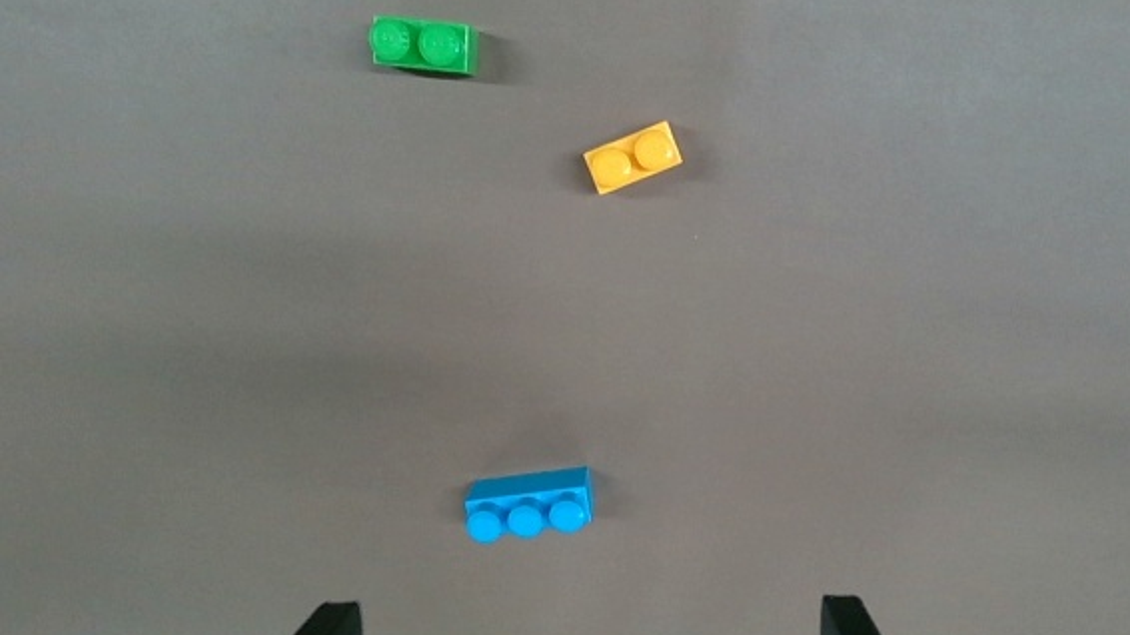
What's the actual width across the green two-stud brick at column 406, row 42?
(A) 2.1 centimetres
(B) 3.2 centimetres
B
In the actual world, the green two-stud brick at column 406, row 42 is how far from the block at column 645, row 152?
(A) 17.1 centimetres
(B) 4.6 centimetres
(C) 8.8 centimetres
A
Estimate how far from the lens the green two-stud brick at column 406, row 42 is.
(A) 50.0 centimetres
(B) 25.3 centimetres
A
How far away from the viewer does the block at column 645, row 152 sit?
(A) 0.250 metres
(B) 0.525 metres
B
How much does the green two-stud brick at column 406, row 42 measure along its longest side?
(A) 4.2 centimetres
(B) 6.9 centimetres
B
